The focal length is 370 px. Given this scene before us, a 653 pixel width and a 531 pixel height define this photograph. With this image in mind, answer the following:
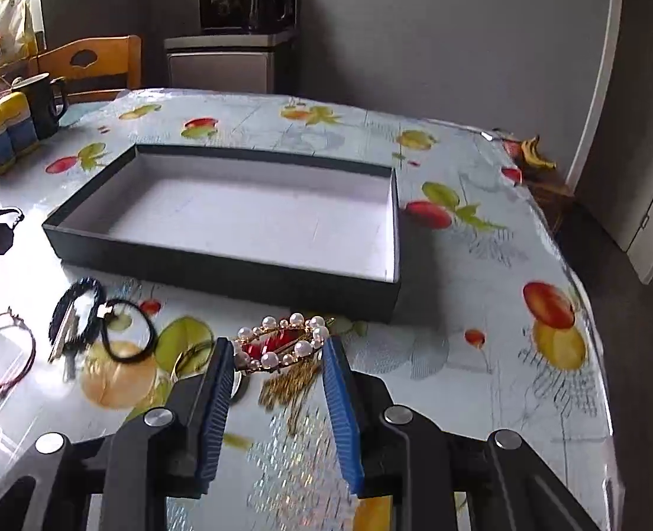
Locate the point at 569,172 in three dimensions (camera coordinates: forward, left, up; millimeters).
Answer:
(1367, -1136, 411)

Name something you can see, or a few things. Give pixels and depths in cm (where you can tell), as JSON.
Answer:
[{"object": "counter", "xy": [485, 286], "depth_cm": 29.7}, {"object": "pearl ring clip", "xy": [282, 342]}]

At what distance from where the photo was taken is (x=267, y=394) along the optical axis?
0.207 metres

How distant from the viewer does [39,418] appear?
0.163m

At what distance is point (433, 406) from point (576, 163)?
64.68 inches

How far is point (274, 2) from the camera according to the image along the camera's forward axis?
1074 mm

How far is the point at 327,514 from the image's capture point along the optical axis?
0.513 ft

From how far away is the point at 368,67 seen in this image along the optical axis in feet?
4.270

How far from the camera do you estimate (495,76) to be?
120.8cm

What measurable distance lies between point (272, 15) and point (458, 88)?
77.4 centimetres

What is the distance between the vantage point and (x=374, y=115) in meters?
0.603

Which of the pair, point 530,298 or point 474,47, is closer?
point 530,298

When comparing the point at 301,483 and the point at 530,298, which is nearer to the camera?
the point at 301,483

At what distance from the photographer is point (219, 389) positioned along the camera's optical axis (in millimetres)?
90

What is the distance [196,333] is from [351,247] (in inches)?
5.92

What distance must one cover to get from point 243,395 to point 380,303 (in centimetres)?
10.6

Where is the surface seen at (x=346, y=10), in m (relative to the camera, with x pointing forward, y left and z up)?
(1.163, -0.115, 0.979)
